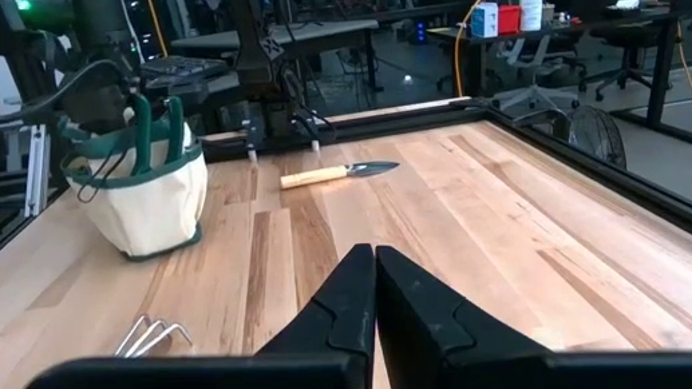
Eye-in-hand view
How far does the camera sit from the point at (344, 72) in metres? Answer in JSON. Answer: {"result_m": 3.45}
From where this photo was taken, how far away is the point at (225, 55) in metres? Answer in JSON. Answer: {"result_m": 1.39}
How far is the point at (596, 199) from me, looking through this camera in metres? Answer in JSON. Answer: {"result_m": 0.48}
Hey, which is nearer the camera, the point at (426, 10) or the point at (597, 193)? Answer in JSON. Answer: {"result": "point at (597, 193)"}
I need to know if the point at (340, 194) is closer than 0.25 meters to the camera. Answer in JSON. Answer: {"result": false}
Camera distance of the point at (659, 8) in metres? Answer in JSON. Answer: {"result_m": 2.55}
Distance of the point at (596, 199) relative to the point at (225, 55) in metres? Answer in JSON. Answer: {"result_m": 1.22}
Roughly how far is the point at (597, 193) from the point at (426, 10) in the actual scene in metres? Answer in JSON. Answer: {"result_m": 3.27}
